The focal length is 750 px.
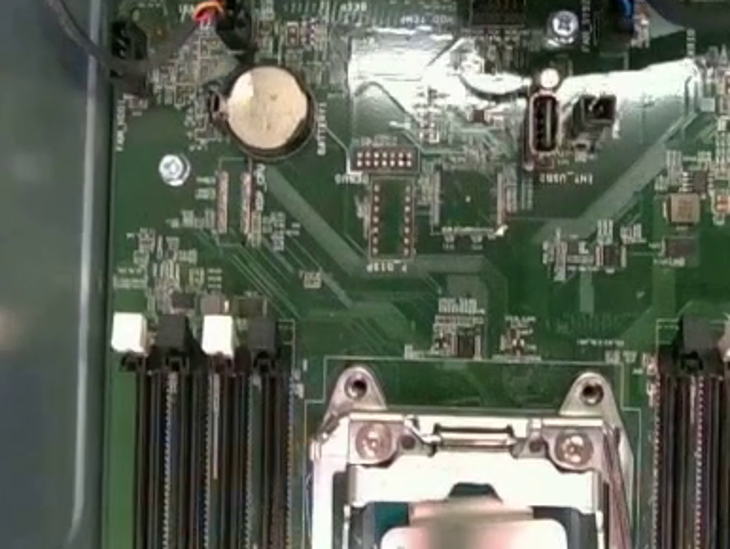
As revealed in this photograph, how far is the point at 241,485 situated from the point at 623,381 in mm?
94

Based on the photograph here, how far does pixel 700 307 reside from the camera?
6.85 inches

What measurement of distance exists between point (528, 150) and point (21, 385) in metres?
0.124

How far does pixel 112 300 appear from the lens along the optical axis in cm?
18.8

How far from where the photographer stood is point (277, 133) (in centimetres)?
18.0

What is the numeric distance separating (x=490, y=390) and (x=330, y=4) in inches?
4.02

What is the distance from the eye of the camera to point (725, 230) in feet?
0.573

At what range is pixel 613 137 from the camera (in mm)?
179

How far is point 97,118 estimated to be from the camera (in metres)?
0.186

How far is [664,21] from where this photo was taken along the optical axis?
0.587ft

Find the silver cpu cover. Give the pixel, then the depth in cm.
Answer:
[464,447], 17.2 cm

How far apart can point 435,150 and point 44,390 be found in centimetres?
10.4

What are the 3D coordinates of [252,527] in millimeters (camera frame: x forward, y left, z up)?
(180, 27, -61)

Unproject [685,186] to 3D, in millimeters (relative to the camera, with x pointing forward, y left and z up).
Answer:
(176, -77, 21)

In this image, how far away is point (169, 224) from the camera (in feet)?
0.617
